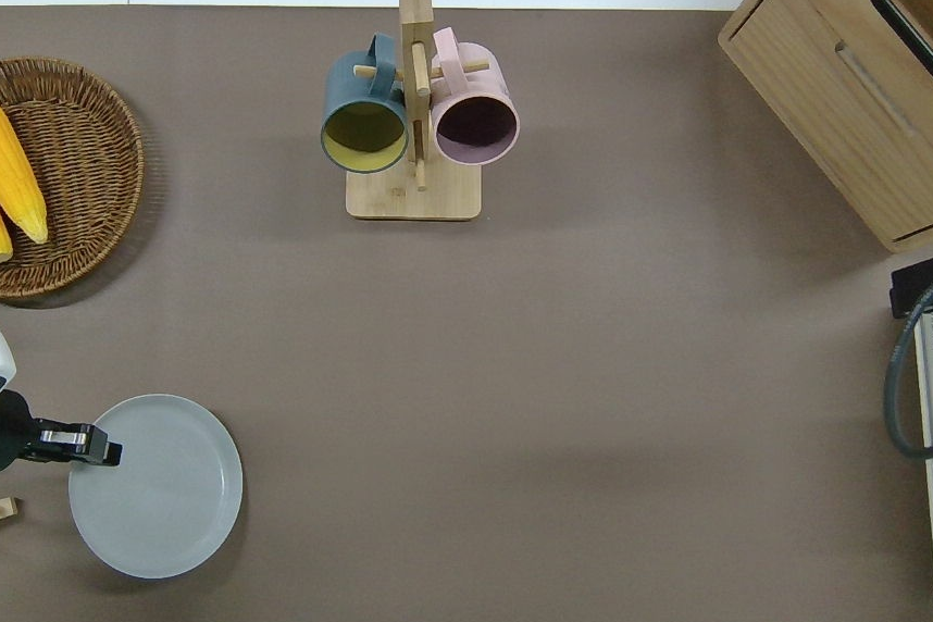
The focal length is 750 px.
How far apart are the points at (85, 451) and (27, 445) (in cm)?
4.7
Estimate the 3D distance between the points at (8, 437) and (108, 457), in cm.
12.3
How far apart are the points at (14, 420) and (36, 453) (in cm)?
5.0
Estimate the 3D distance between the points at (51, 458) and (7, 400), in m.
0.076
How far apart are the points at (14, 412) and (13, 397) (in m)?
0.017
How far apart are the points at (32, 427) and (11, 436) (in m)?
0.019
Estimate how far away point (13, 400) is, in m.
0.648
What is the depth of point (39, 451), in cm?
67.7
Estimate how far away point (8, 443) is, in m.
0.632
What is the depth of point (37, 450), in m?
0.675
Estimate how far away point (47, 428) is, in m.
0.665
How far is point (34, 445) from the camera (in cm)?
65.6
